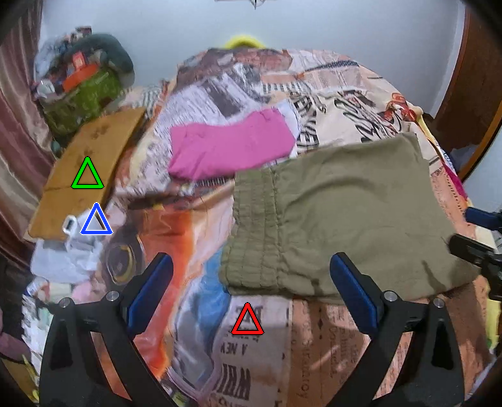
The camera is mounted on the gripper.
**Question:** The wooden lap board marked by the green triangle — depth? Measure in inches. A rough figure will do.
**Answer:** I'd say 16 inches.

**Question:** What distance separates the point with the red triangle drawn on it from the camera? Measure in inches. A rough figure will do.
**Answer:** It's 6 inches away.

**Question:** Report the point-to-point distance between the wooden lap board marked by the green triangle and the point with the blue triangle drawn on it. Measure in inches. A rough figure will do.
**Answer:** Somewhere around 7 inches.

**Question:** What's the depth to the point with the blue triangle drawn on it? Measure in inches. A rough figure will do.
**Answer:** I'd estimate 13 inches.

